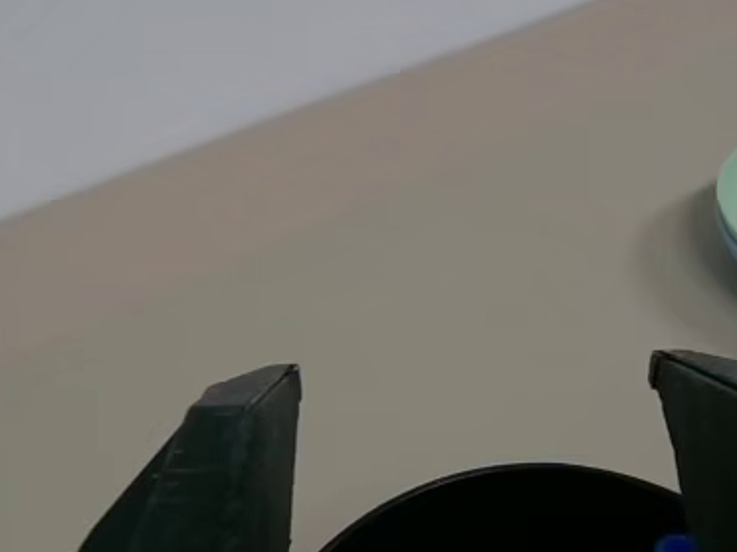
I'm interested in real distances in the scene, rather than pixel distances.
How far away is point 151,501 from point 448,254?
345mm

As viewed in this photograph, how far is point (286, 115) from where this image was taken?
0.607 meters

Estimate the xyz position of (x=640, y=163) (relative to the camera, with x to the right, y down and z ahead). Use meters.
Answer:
(0.160, -0.066, 0.455)

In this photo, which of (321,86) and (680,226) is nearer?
(680,226)

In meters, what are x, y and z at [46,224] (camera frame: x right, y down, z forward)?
(-0.207, -0.033, 0.514)

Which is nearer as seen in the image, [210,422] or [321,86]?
[210,422]

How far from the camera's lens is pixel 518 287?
37.0cm

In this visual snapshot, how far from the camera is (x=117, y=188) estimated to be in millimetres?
543

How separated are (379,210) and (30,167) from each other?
0.873 feet

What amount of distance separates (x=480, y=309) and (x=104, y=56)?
0.351 metres

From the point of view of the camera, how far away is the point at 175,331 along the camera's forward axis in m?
0.386

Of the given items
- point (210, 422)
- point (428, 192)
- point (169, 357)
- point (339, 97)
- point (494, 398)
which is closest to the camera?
point (210, 422)

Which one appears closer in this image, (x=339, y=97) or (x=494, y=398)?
(x=494, y=398)

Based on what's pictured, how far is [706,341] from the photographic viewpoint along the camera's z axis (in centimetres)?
31.4

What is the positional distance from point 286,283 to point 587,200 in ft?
0.558

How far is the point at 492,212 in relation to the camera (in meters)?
0.435

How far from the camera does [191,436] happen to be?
2.93 inches

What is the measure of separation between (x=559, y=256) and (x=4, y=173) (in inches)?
15.29

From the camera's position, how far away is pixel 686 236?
38.3cm

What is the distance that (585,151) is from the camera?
0.480 metres

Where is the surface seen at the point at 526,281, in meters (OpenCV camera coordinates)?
(0.076, 0.003, 0.373)

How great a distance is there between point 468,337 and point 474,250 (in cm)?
7.4

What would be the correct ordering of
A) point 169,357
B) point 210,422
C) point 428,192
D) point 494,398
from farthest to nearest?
point 428,192 → point 169,357 → point 494,398 → point 210,422
